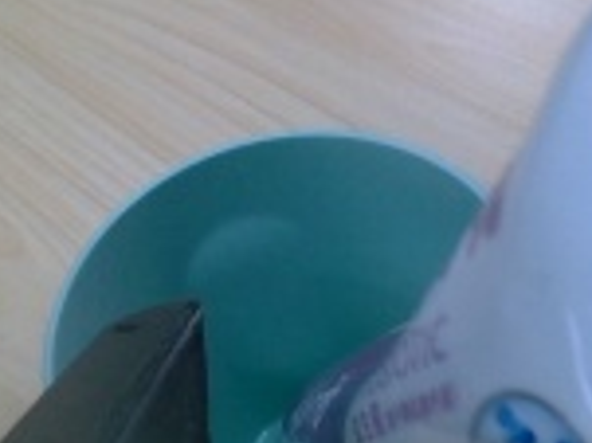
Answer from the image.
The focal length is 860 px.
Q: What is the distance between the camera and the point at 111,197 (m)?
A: 0.325 m
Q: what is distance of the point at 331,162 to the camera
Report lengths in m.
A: 0.180 m
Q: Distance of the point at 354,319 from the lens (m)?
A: 0.209 m
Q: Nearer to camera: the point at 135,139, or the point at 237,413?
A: the point at 237,413
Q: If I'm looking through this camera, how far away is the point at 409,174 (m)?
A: 0.172 m
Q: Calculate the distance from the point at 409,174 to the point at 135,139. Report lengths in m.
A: 0.191 m
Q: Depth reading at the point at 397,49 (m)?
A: 0.344 m
